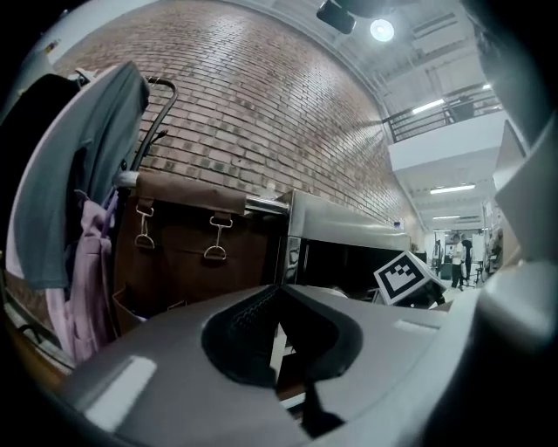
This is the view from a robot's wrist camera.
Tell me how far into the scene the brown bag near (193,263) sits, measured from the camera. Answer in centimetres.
Close to 16.5 cm.
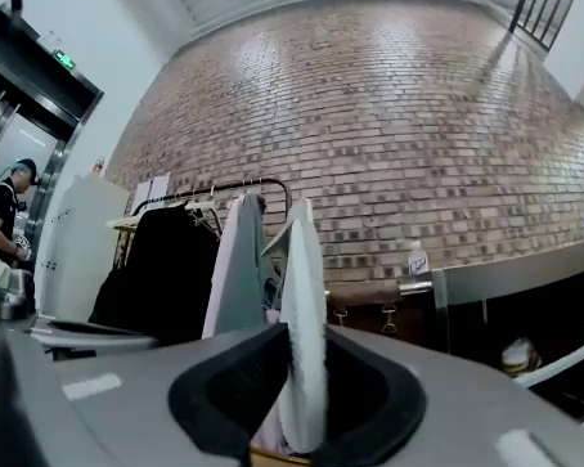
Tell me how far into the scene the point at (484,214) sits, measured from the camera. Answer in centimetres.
Close to 70.8 cm.
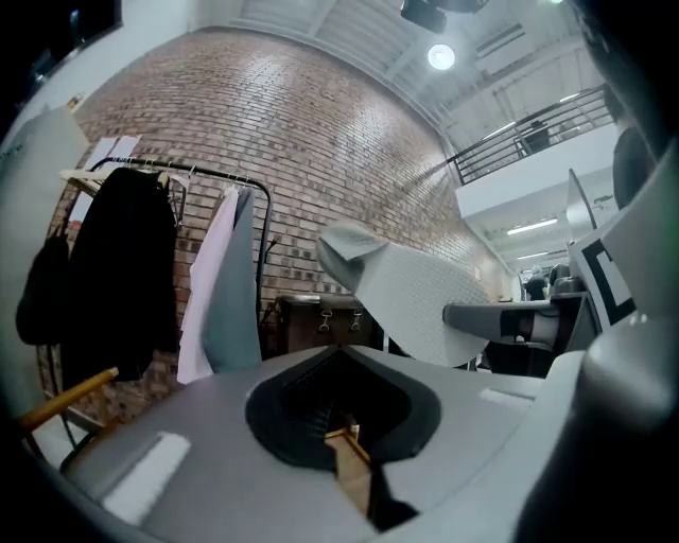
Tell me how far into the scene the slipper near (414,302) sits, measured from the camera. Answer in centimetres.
Close to 18.2 cm.
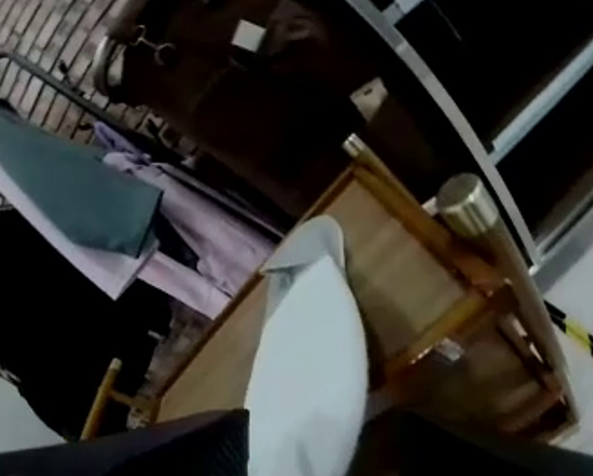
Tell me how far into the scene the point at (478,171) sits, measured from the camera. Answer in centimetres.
Close to 41.2 cm.
